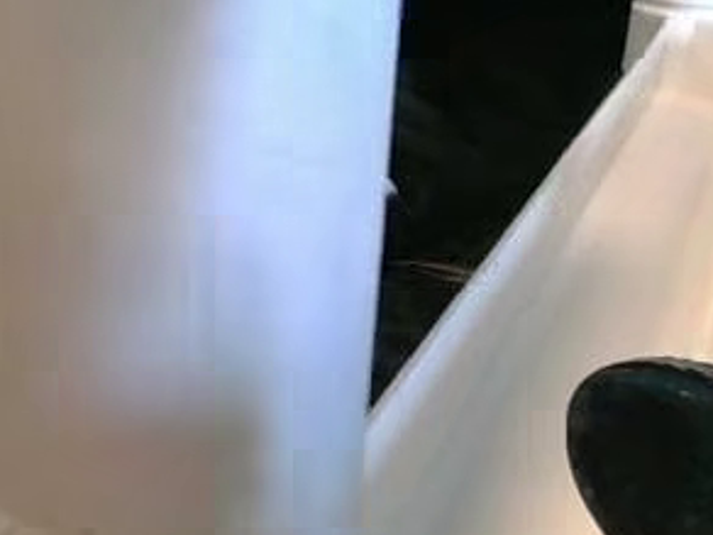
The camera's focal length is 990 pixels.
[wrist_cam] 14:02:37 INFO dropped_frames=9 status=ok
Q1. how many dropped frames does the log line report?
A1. the log reports 9 dropped frames.

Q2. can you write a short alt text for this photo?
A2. a close-up of pale smooth surfaces with a dark gap between them and a rounded black tip at the lower right.

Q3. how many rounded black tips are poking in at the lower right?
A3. just one

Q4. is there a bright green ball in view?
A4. no, there's no green ball in view.

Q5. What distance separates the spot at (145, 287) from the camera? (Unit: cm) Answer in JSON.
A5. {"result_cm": 6.1}

